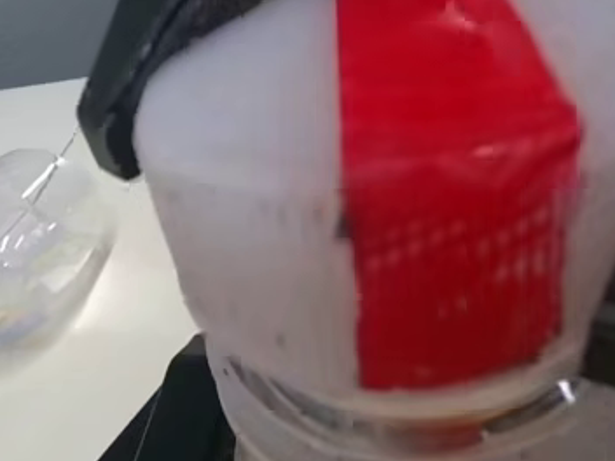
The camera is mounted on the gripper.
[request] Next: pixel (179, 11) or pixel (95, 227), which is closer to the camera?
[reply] pixel (179, 11)
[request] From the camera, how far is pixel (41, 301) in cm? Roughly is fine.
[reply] 31
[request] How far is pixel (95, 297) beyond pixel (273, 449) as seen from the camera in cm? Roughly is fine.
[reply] 26
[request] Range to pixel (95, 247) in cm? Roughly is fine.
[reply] 34
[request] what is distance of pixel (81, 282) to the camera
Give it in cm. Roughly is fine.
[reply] 33
